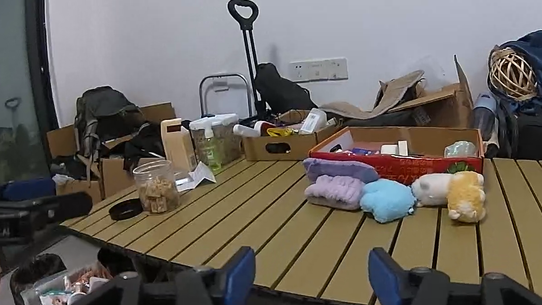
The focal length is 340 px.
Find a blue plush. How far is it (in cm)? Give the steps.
Location: (389, 200)
Endpoints: (362, 196), (412, 207)
Size in pixels = √((412 − 362)² + (207 − 196)²) = 51 px
Real size ≈ 8.2 cm
Distance from the camera = focal length × real size / size in pixels = 340 × 8.2 / 51 = 54.7 cm
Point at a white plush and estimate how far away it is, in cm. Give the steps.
Location: (429, 190)
Endpoints: (431, 173), (433, 205)
Size in pixels = √((433 − 431)² + (205 − 173)²) = 32 px
Real size ≈ 5.1 cm
Distance from the camera = focal length × real size / size in pixels = 340 × 5.1 / 32 = 54.2 cm
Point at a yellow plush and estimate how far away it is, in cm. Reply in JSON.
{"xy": [467, 196], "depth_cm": 45.0}
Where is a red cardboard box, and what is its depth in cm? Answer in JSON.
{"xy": [429, 142], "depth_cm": 76.6}
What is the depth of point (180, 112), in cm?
171.5
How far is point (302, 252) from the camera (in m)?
0.450
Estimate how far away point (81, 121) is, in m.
1.549
